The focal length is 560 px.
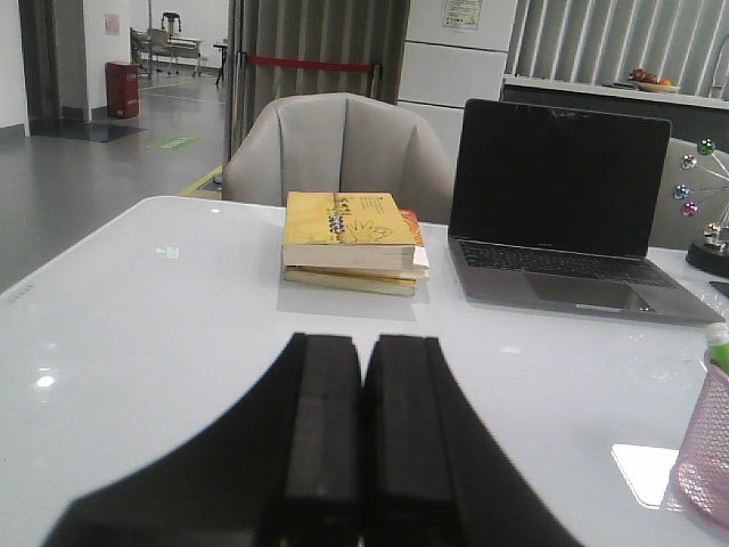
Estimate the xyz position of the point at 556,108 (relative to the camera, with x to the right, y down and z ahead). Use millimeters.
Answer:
(275, -201, 810)

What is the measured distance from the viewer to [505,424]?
1.439 feet

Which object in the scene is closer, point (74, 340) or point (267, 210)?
point (74, 340)

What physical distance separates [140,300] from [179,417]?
209 mm

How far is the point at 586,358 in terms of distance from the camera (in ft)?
1.816

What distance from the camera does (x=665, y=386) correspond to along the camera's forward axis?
0.516 meters

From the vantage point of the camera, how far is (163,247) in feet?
2.400

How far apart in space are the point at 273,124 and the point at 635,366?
85.2 centimetres

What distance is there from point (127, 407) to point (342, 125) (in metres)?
0.900

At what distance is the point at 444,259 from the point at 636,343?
10.65 inches

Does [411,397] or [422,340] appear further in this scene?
[422,340]

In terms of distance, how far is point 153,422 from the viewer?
40.2cm

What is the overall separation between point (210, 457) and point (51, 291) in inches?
23.56

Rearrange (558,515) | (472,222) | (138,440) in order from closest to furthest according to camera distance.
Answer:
(558,515), (138,440), (472,222)

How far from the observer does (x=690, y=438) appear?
14.50 inches

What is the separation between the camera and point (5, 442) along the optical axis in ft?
1.210

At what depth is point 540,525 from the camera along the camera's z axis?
6.6 cm

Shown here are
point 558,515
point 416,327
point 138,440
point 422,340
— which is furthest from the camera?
point 416,327

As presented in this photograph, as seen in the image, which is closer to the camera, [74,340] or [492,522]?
[492,522]

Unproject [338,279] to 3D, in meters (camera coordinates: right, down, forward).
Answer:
(-0.031, 0.036, 0.643)

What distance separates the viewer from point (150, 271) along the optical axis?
2.141 ft

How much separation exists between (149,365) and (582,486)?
0.346 metres

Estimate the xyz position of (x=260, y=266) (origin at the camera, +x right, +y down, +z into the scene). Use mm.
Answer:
(-132, 22, 701)
